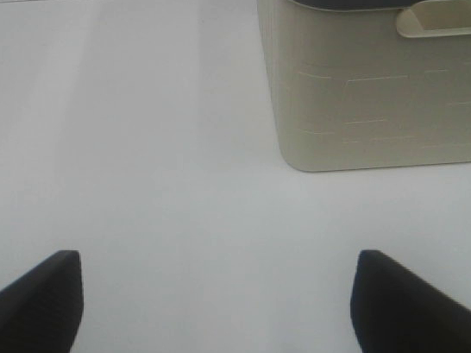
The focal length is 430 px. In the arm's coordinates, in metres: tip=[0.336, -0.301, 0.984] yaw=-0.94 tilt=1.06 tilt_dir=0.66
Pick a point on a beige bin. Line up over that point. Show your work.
Beige bin: at (373, 90)
Where the gripper would land: below the picture
Offset right in the picture ≈ 0.120 m
Offset up in the picture ≈ 0.207 m
Picture right, in the arm's axes = (cos(yaw), sin(yaw)) = (cos(-0.94), sin(-0.94)) = (0.590, -0.808)
Picture up, in the arm's axes = (-sin(yaw), cos(yaw)) = (0.808, 0.590)
Move = offset right × picture right + offset up × picture up = 0.120 × (0.590, -0.808) + 0.207 × (0.808, 0.590) = (0.238, 0.025) m
Goal = tip + move = (0.336, -0.301) + (0.238, 0.025) = (0.574, -0.276) m
Length of the move = √(0.238² + 0.025²) = 0.239 m
Already lined up (within 0.02 m)? 0.239 ≥ 0.02, so no
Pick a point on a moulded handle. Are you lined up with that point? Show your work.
Moulded handle: at (450, 17)
Where the gripper would land: below the picture
Offset right in the picture ≈ 0.163 m
Offset up in the picture ≈ 0.220 m
Picture right, in the arm's axes = (cos(yaw), sin(yaw)) = (cos(-0.94), sin(-0.94)) = (0.590, -0.808)
Picture up, in the arm's axes = (-sin(yaw), cos(yaw)) = (0.808, 0.590)
Move = offset right × picture right + offset up × picture up = 0.163 × (0.590, -0.808) + 0.220 × (0.808, 0.590) = (0.274, -0.002) m
Goal = tip + move = (0.336, -0.301) + (0.274, -0.002) = (0.610, -0.303) m
Length of the move = √(0.274² + (-0.002)²) = 0.274 m
Lined up (within 0.02 m)? 0.274 ≥ 0.02, so no
